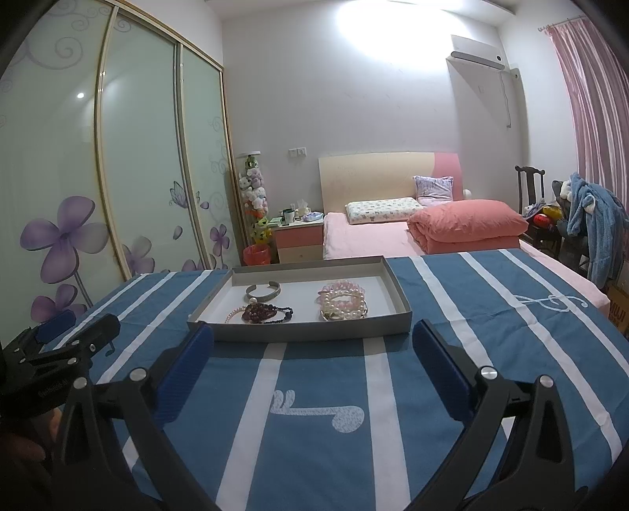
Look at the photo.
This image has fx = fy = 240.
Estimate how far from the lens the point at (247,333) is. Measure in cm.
about 31.1 cm
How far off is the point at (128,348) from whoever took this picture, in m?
about 0.302 m
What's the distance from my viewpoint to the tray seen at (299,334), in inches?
about 12.0 in
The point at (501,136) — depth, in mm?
about 1910 mm
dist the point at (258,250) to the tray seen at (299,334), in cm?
about 202.4 cm
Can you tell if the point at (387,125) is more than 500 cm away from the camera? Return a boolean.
false
